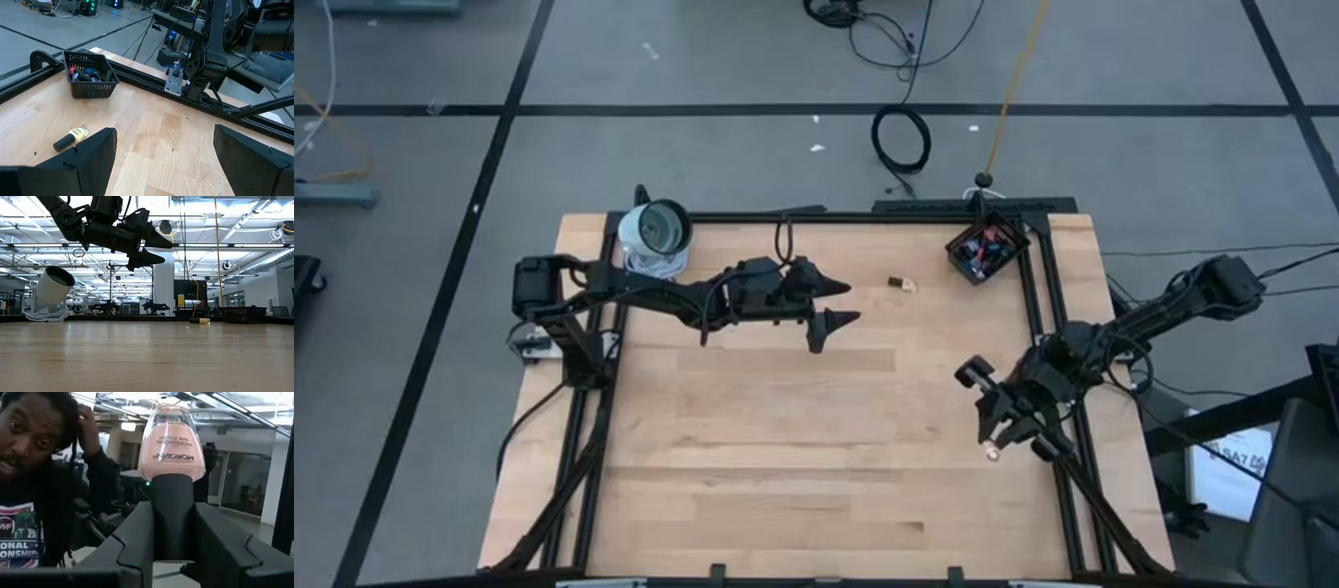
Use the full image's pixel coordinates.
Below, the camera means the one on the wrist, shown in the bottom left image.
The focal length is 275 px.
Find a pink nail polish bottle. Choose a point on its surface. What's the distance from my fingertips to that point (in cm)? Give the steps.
Where the fingertips would meet: pixel (170, 512), depth ≈ 10.9 cm
Pink nail polish bottle: pixel (171, 442), depth ≈ 10.8 cm
Forward = object depth − fingertip depth = 10.8 − 10.9 = -0.1 cm
Right of the fingertips ≈ 0.0 cm
Down from the fingertips ≈ -2.8 cm
Straight-line distance = √(forward² + right² + down²) = √((-0.1)² + 0.0² + (-2.8)²) = 2.8 cm
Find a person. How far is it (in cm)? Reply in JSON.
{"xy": [10, 498], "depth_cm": 58.3}
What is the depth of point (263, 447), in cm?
505.7
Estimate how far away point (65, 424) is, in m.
0.57
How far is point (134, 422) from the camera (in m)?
4.79
